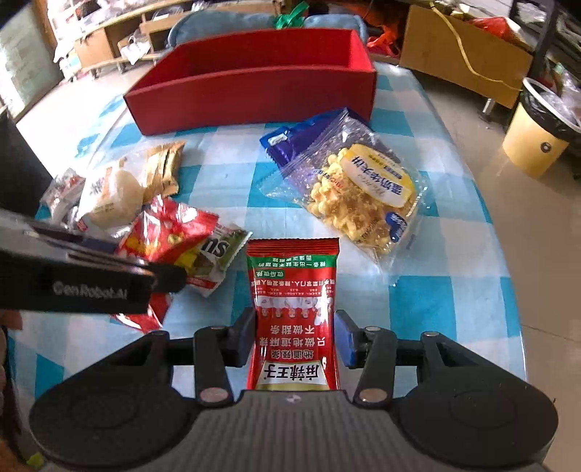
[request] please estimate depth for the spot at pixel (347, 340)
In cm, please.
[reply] 10.3 cm
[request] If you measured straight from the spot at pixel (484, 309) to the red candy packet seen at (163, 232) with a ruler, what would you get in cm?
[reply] 24.2 cm
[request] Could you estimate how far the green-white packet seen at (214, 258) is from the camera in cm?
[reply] 17.3 cm
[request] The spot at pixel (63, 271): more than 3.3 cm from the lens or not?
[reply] Yes
